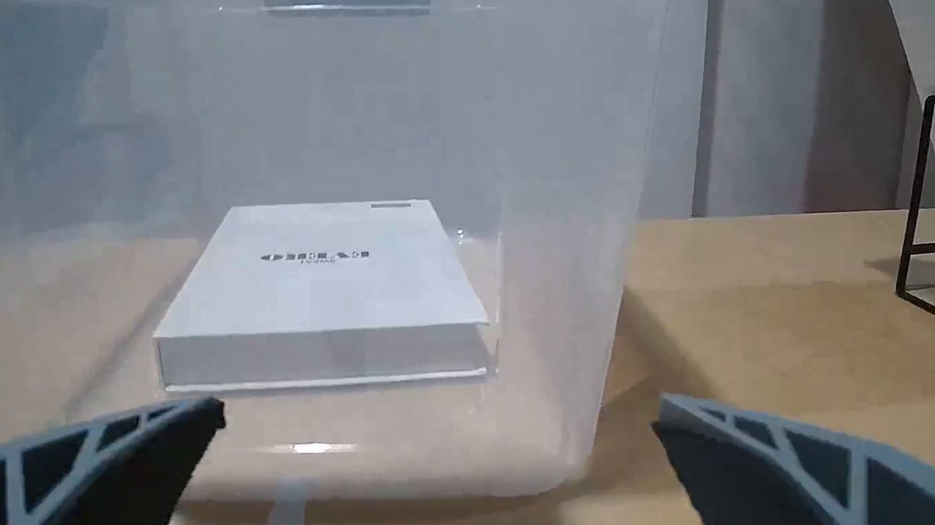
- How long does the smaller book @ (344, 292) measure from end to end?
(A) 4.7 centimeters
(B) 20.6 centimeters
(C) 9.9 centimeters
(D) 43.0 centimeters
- (C) 9.9 centimeters
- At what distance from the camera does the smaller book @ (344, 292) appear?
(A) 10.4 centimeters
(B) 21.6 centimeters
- (B) 21.6 centimeters
